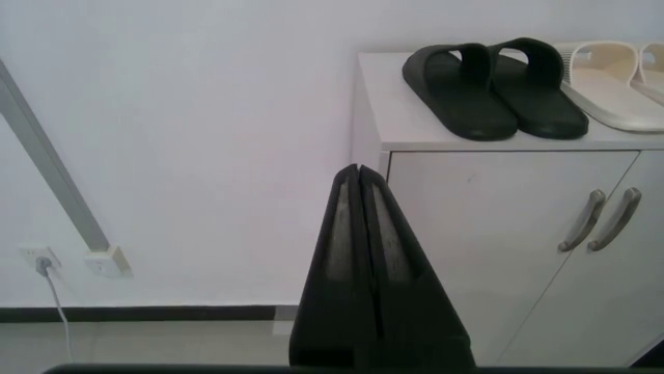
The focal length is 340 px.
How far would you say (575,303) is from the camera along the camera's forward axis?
393 mm

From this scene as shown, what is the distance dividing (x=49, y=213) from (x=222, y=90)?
15.25 inches

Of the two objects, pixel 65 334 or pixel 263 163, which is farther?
pixel 65 334

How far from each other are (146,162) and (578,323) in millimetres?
632

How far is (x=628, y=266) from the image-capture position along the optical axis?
0.353m

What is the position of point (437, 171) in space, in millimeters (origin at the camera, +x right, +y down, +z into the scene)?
(81, -14, 258)

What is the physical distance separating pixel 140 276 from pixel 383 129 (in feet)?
2.062

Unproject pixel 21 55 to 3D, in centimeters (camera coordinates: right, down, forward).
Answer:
(-37.8, -16.5, 41.2)

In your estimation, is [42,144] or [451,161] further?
[42,144]

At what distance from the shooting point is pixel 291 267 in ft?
2.185

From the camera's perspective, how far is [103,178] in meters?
0.523

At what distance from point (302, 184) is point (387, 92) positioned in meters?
0.263

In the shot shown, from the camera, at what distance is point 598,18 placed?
42.2 centimetres

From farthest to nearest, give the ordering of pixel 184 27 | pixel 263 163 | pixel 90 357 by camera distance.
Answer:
pixel 90 357, pixel 263 163, pixel 184 27

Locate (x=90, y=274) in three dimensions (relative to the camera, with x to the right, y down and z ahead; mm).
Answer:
(-471, 165, 660)

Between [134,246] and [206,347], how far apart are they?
273 millimetres

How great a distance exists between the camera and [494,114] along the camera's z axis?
0.256m

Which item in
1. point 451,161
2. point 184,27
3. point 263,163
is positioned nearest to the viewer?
point 451,161

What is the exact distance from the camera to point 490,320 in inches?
16.14

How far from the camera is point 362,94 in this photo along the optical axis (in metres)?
0.350

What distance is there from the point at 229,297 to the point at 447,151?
618mm

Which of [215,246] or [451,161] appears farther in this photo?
[215,246]

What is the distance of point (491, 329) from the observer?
426mm
